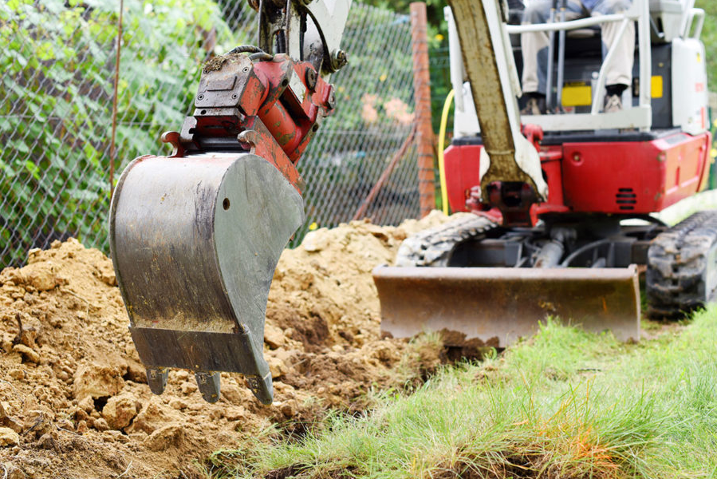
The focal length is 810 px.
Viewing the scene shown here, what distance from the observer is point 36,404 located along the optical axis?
3110 mm

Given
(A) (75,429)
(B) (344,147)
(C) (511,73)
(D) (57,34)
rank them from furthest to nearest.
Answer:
(B) (344,147), (D) (57,34), (C) (511,73), (A) (75,429)

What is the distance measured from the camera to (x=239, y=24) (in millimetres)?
8166

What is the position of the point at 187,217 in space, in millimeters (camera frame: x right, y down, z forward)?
(-470, -60, 2217)

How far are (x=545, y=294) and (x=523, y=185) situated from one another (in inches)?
26.9

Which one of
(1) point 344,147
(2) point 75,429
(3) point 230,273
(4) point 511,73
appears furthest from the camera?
(1) point 344,147

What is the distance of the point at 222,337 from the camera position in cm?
229

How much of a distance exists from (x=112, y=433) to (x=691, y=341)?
2.95 metres

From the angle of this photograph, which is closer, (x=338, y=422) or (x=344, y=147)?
(x=338, y=422)

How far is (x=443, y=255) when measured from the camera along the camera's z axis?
17.0 feet

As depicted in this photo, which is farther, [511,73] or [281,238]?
[511,73]

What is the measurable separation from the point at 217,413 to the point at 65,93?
258cm

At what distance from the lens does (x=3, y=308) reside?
3512 millimetres

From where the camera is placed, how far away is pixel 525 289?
459 cm

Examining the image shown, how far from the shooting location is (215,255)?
220 centimetres

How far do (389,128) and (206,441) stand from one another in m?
5.38

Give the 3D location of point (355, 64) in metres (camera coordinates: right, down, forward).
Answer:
(-0.03, -1.66, 7.65)

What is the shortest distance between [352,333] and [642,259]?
205cm

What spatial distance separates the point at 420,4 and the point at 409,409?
19.8ft

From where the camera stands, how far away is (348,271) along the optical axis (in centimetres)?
586

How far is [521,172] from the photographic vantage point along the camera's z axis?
4490 mm

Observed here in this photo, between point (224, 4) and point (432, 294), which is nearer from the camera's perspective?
point (432, 294)

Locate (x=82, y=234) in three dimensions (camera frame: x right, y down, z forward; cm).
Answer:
(-170, -3, 497)
